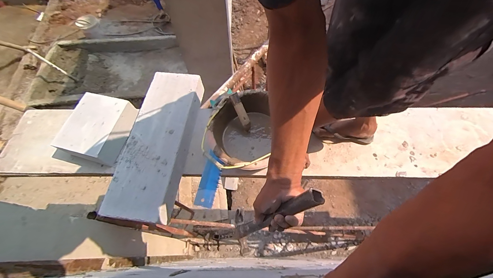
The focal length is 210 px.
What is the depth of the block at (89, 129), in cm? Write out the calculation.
Edge pixels: (109, 96), (83, 158)
Real size: about 26.6 cm
Size in the image = sqrt((109 - 83)^2 + (158 - 96)^2) = 67 px
Depth = focal length * real size / size in the image = 210 * 26.6 / 67 = 83.4 cm
